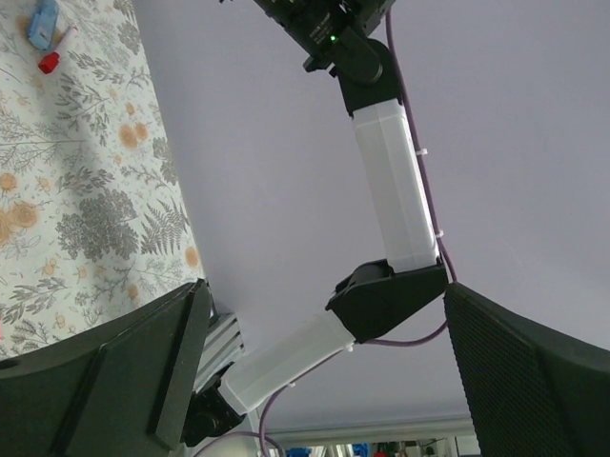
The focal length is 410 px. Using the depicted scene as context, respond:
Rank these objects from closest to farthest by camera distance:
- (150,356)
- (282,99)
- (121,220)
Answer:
1. (150,356)
2. (121,220)
3. (282,99)

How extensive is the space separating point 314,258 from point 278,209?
12.2cm

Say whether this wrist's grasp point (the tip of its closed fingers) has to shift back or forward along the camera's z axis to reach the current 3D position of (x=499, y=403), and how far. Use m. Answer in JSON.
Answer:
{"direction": "back", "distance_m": 0.054}

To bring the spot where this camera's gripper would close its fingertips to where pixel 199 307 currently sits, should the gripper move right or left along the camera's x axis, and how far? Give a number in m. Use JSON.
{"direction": "left", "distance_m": 0.042}

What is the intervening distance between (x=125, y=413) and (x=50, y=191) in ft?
1.689

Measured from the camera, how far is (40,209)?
19.68 inches

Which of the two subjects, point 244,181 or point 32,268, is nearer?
point 32,268

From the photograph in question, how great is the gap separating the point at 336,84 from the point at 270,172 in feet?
0.699

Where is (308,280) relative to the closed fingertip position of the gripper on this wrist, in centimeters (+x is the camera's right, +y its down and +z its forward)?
(0.1, 8.7, 69.7)

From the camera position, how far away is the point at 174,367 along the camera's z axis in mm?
116

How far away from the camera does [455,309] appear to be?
130 mm

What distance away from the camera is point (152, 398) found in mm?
103

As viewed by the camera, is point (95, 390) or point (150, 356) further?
point (150, 356)

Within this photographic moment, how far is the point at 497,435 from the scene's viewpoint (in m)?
0.096

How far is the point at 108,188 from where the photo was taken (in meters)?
0.612

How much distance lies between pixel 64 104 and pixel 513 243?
75.2 cm

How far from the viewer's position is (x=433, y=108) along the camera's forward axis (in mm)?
727

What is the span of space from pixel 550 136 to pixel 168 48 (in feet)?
2.387

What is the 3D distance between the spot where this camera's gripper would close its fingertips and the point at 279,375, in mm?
391

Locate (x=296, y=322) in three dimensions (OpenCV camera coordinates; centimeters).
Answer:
(-1.6, 20.0, 87.2)

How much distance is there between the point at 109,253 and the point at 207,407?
0.829ft

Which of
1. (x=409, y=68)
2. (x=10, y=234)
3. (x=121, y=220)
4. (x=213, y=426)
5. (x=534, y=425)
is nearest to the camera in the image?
(x=534, y=425)

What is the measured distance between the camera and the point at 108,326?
0.098 metres

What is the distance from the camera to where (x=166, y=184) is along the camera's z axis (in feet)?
2.479

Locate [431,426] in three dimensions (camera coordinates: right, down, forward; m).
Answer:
(0.258, 0.404, 0.814)

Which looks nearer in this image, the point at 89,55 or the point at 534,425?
the point at 534,425

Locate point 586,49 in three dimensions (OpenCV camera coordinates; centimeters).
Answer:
(47.2, -30.0, 65.5)
